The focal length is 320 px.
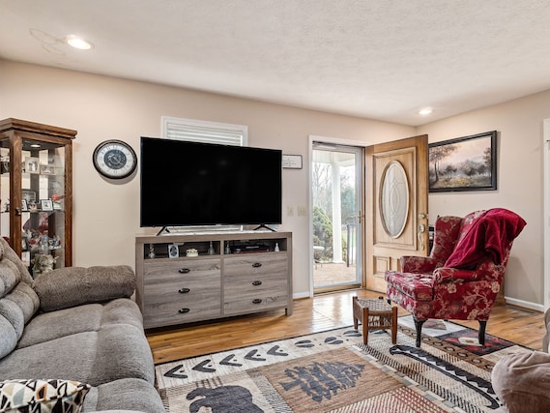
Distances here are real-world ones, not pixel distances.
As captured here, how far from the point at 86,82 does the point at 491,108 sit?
4.55m

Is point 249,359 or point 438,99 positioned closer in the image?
point 249,359

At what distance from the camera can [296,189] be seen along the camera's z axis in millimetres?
3995

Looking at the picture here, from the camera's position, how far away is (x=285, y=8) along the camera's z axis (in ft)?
6.71

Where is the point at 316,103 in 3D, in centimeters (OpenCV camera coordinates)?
(51, -125, 390)

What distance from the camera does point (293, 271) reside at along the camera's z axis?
3982 mm

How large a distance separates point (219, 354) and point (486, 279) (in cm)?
218

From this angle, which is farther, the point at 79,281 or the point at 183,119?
the point at 183,119

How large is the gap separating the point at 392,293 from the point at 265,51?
7.88 feet

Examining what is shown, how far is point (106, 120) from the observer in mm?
3116

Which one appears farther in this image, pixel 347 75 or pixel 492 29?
pixel 347 75

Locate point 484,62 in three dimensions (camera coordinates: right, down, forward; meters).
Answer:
(1.84, -1.26, 2.77)

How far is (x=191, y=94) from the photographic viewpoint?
348 cm

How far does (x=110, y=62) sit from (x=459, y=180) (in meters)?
4.24

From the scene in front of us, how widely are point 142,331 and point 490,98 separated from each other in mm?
4223

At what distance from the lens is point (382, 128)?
4699mm

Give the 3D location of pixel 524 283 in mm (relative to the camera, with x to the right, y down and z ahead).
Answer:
(2848, 883, 3598)

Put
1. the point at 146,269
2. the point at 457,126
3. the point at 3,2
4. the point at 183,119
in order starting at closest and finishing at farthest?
the point at 3,2, the point at 146,269, the point at 183,119, the point at 457,126

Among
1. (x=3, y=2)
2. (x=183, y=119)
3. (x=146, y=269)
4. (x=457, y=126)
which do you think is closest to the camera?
(x=3, y=2)

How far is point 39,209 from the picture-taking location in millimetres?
2673

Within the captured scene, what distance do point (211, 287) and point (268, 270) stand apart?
0.61 meters

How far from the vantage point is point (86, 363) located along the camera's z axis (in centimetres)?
133

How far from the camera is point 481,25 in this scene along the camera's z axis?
221 cm
